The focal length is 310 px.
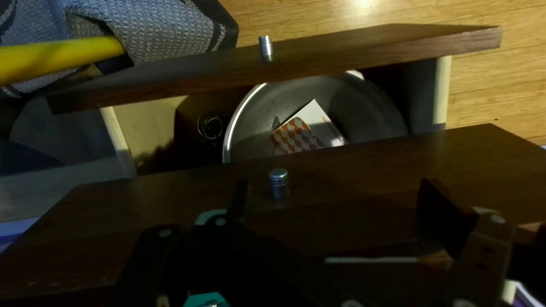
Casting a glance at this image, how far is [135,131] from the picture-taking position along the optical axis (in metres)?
0.317

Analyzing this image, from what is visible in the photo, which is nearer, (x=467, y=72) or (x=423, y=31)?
(x=423, y=31)

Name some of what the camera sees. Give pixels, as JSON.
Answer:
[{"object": "top drawer", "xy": [362, 166]}]

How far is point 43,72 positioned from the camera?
2.042ft

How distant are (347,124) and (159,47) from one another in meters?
0.796

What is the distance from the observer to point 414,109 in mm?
312

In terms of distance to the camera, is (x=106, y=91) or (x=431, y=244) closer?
(x=431, y=244)

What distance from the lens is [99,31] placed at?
89.8cm

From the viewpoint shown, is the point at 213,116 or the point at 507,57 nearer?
the point at 213,116

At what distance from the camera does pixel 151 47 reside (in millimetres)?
956

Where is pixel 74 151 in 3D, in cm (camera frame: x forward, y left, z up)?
(132.6, 84.7, 1.6)

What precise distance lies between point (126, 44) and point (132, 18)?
0.075 meters

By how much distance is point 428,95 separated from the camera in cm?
28.1

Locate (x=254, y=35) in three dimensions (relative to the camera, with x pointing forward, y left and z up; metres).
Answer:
(1.123, 0.074, 0.430)

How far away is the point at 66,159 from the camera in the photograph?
1343 mm

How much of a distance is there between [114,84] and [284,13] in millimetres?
966

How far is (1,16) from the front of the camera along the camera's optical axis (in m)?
0.994

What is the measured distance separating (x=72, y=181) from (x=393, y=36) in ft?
5.053
